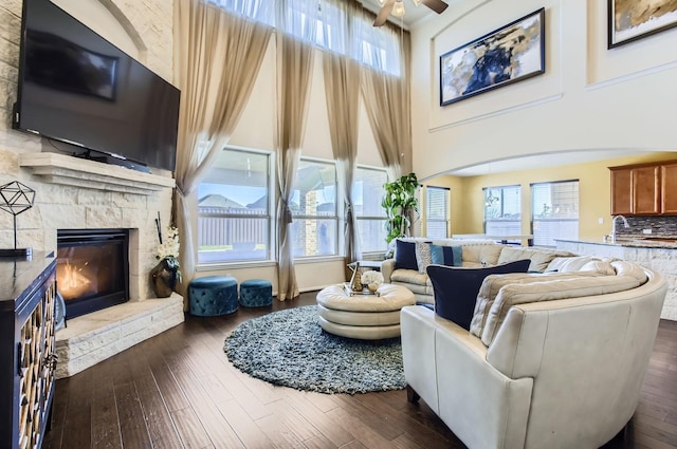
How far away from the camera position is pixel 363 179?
6.56 m

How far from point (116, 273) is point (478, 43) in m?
6.76

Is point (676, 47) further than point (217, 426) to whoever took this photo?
Yes

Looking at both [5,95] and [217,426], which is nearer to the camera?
[217,426]

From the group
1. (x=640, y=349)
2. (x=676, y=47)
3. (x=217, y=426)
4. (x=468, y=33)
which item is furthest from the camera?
(x=468, y=33)

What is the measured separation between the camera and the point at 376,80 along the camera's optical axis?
6.42m

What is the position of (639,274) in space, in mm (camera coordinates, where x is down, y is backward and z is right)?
(262, -1685, 1583)

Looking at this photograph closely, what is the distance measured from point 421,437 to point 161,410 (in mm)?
1580

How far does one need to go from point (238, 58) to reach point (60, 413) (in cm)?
447

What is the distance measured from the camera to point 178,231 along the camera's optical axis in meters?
4.06

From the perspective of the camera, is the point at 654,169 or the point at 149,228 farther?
the point at 654,169

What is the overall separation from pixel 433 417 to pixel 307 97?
15.9 ft

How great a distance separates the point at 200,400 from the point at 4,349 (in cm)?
148

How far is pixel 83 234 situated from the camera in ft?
9.93

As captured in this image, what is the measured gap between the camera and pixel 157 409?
6.59 feet

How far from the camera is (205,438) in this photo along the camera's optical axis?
1741 millimetres

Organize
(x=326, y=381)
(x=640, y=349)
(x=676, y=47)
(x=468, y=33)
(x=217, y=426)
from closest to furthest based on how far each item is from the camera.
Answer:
(x=640, y=349)
(x=217, y=426)
(x=326, y=381)
(x=676, y=47)
(x=468, y=33)

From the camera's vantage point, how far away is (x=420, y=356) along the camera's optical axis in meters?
1.89

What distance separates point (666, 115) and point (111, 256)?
6.81 metres

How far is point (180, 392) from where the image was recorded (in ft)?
7.27

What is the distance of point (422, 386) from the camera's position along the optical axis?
1896mm

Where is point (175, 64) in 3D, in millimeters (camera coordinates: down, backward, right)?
(-2051, -4113, -2099)

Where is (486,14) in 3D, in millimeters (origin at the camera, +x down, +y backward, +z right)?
(-3833, -5832, 2687)
